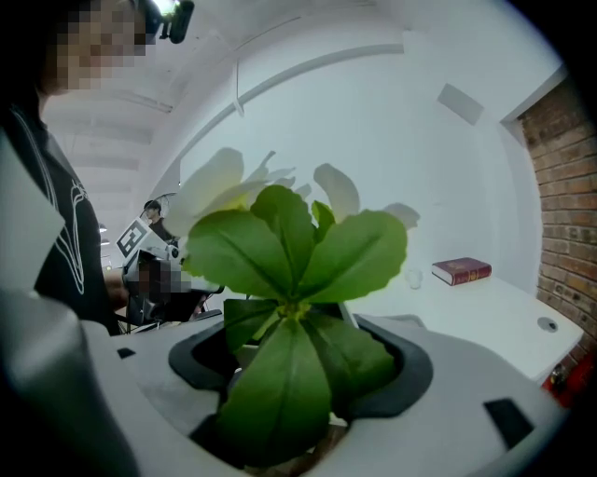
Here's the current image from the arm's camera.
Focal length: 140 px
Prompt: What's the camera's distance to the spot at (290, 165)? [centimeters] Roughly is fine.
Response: Approximately 72 cm.

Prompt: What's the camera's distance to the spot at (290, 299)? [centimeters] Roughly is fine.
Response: Approximately 8 cm.

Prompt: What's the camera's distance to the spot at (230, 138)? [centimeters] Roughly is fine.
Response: Approximately 88 cm.

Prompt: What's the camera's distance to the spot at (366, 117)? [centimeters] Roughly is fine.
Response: Approximately 54 cm.

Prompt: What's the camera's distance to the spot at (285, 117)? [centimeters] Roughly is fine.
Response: Approximately 70 cm.

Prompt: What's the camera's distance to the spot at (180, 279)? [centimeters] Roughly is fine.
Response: Approximately 15 cm.

